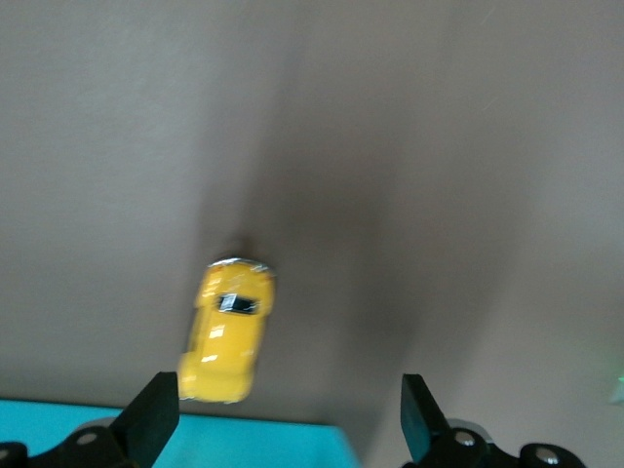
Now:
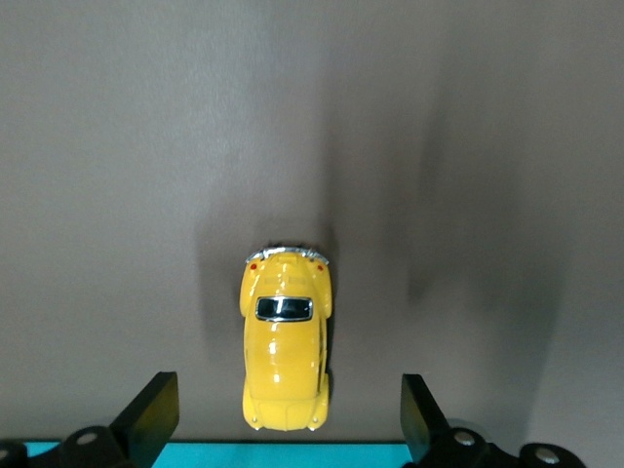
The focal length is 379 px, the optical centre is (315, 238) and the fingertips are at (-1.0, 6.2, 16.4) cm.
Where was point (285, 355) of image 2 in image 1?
[232, 342]
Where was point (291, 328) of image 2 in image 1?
[240, 320]
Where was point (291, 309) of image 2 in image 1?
[242, 306]
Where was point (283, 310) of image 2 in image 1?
[236, 306]
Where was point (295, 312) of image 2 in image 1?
[246, 309]
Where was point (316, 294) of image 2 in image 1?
[263, 297]
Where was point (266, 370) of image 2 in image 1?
[214, 351]
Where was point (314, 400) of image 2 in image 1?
[242, 378]
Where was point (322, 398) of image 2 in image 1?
[249, 377]
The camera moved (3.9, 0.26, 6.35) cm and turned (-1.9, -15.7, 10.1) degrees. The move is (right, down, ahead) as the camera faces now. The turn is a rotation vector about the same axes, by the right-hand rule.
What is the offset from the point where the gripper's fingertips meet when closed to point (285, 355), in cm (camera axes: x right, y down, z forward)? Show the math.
Match in image 1: (232, 342)
Lens distortion: small
Without the rotation = (232, 342) rotated by (1.9, 15.7, -10.1) degrees = (355, 331)
Disparity in x = 355 − 285 = 70 px
Pixels from centre = 355 − 315 = 40 px
Depth = (focal length × move right − pixels from centre × move ahead) ÷ disparity = (379 × 3.9 − 40 × 6.35) ÷ 70 = (1478.1 − 254) ÷ 70 = 1224.1 ÷ 70 = 17.5 cm
Right of the camera = (x − centre x) × depth ÷ focal length = (285 − 315) × 17.5 ÷ 379 = -1.4 cm
Down from the camera = (y − centre y) × depth ÷ focal length = (355 − 238) × 17.5 ÷ 379 = 5.4 cm
From the fingertips = (right, down, depth) − fingertips = (-1.4, 5.4, 17.5) − (-1.0, 6.2, 16.4) = (-0.4, -0.8, 1.1) cm
Would closing now pinch that exact spot? maybe
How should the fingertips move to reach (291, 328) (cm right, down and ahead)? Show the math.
Match in image 1: (240, 320)
Lens distortion: small
Without the rotation = (240, 320) rotated by (1.9, 15.7, -10.1) degrees = (359, 309)
Disparity in x = 359 − 291 = 68 px
Pixels from centre = 359 − 315 = 44 px
Depth = (focal length × move right − pixels from centre × move ahead) ÷ disparity = (379 × 3.9 − 44 × 6.35) ÷ 68 = (1478.1 − 279.4) ÷ 68 = 1198.7 ÷ 68 = 17.6 cm
Right of the camera = (x − centre x) × depth ÷ focal length = (291 − 315) × 17.6 ÷ 379 = -1.1 cm
Down from the camera = (y − centre y) × depth ÷ focal length = (328 − 238) × 17.6 ÷ 379 = 4.2 cm
From the fingertips = (right, down, depth) − fingertips = (-1.1, 4.2, 17.6) − (-1.0, 6.2, 16.4) = (-0.1, -2.0, 1.2) cm
Would closing now pinch that exact spot? no
